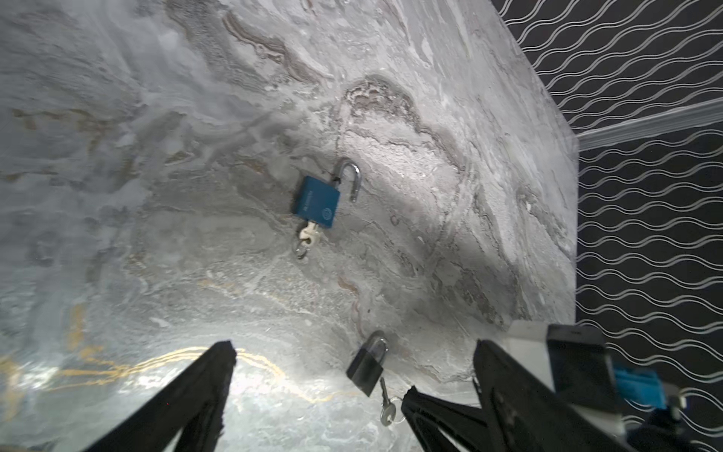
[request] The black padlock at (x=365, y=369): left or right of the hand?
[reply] right
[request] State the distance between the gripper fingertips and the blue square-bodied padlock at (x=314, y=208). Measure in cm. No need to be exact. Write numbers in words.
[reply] fourteen centimetres
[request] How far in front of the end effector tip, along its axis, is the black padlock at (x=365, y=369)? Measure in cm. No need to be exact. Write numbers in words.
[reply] nine centimetres
